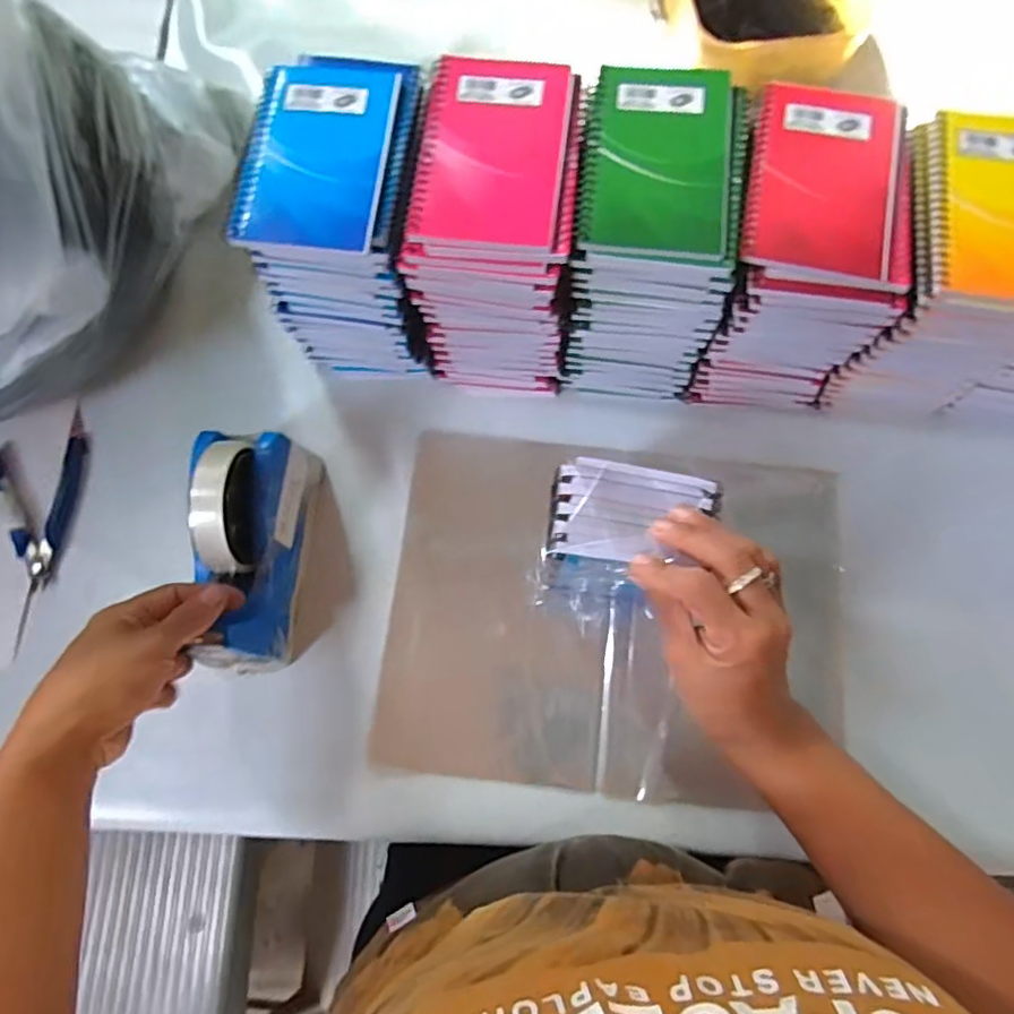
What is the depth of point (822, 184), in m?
0.374
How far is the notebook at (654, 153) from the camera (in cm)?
37.8
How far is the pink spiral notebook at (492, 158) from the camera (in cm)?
37.7
